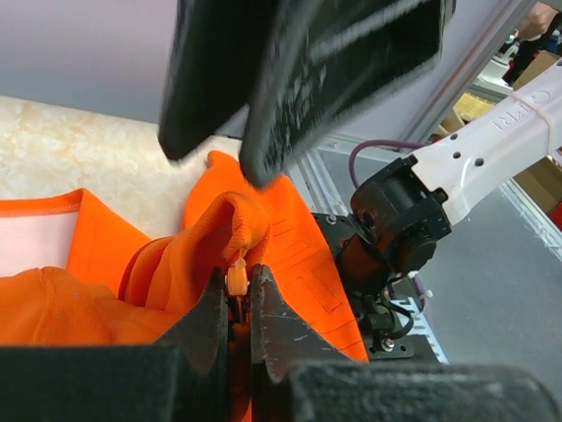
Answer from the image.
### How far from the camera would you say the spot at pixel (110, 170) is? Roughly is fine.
I'd estimate 46cm.

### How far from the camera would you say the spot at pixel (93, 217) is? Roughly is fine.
I'd estimate 37cm.

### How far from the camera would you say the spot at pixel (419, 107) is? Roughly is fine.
I'd estimate 78cm.

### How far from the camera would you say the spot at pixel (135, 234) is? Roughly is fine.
I'd estimate 38cm.

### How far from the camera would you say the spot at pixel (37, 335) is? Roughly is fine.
I'd estimate 23cm.

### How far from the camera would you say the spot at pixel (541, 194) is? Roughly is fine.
I'd estimate 273cm.

